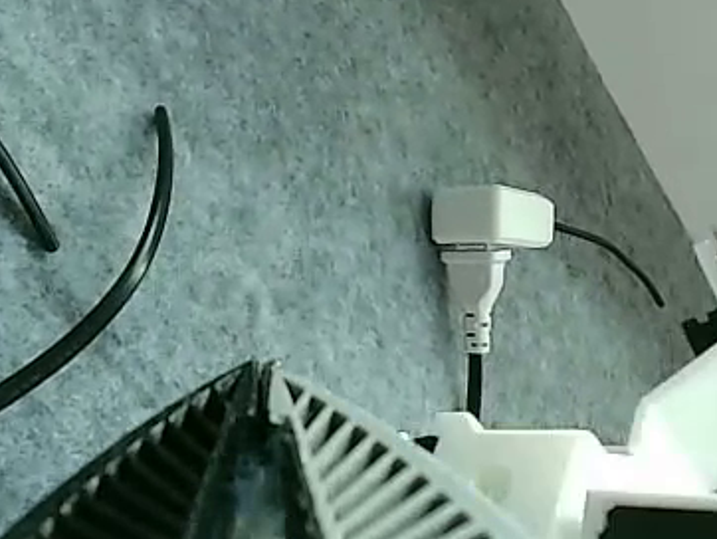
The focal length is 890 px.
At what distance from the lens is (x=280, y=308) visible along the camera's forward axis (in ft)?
0.891

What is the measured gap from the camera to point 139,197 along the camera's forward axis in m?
0.238

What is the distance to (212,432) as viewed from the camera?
11.6 centimetres

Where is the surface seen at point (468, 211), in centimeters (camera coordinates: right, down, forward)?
(3.9, -2.1, 32.3)

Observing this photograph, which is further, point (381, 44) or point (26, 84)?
point (381, 44)

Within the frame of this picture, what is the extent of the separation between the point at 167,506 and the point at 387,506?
0.025 m

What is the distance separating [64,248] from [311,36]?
0.124m

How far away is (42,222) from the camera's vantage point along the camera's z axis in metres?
0.210

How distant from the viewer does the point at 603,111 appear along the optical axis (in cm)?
46.3

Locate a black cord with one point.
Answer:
(60, 345)

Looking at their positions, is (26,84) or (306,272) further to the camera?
(306,272)

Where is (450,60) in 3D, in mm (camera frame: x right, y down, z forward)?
(37, -85, 364)

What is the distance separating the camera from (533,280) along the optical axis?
1.275 feet

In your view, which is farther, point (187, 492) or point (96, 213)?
point (96, 213)

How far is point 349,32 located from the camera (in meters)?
0.316

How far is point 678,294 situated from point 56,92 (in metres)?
0.382

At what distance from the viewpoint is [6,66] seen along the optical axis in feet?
0.697

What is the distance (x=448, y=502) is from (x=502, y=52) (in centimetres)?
32.1
